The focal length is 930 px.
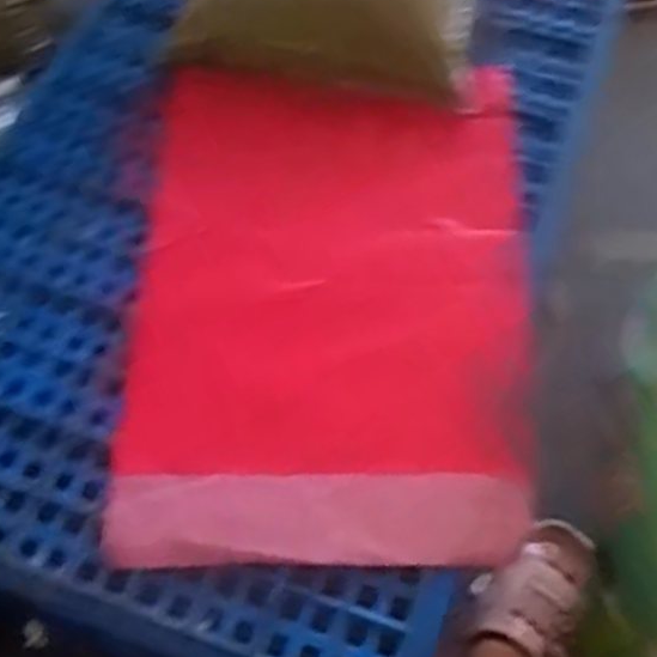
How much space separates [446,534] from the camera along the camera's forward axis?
1.780ft

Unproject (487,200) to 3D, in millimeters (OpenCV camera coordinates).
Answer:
(109, -88, 626)

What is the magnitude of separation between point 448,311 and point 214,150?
20.7 centimetres

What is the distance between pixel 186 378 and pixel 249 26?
10.64 inches

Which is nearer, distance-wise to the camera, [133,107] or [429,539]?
[429,539]

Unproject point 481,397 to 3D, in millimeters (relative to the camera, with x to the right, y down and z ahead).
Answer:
(98, 43, 598)

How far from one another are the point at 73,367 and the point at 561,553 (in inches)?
17.07

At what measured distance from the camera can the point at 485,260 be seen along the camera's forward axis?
0.61 meters

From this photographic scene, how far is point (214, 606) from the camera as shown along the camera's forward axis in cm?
53.8

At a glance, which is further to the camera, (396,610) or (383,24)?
(383,24)

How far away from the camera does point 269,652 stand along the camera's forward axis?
0.53 metres

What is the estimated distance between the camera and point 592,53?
68.1 centimetres

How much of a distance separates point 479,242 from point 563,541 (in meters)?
0.32

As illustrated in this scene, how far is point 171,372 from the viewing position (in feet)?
1.95

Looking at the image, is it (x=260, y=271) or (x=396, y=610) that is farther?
(x=260, y=271)

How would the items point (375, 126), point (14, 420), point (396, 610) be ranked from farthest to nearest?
point (375, 126) → point (14, 420) → point (396, 610)

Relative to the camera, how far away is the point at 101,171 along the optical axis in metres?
0.67

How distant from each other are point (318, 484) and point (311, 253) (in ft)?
0.51

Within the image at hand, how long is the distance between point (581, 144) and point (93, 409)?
0.38 m

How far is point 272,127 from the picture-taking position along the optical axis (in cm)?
66.6

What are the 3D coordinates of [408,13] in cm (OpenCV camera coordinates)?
(5.9, -23.3, 66.4)

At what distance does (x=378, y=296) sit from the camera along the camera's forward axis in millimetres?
608

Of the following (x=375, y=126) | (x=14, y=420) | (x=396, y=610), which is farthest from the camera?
(x=375, y=126)
